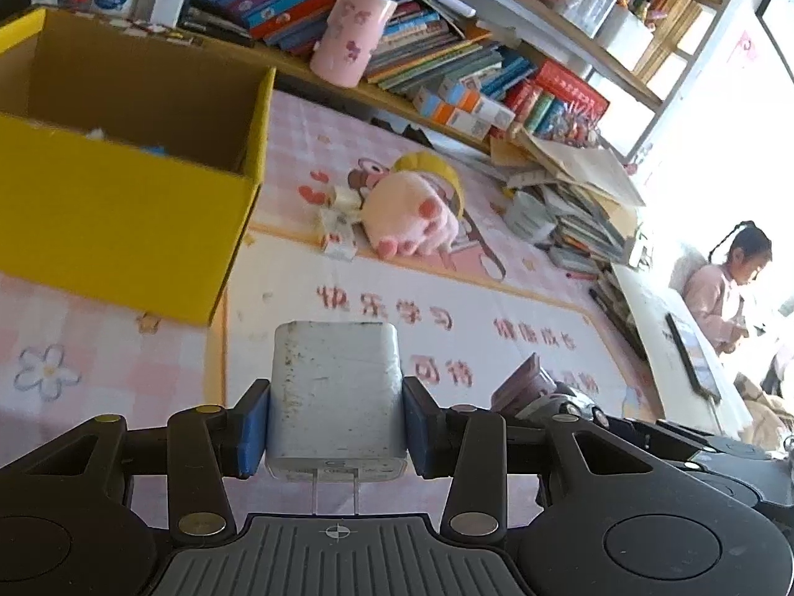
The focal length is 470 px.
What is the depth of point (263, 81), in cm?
37.5
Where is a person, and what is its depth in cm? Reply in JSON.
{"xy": [727, 276], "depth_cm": 115.6}
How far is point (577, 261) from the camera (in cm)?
67.1
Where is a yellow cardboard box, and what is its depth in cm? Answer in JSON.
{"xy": [84, 214], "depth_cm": 22.6}
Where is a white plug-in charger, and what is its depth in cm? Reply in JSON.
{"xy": [337, 394], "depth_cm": 12.6}
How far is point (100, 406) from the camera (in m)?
0.225
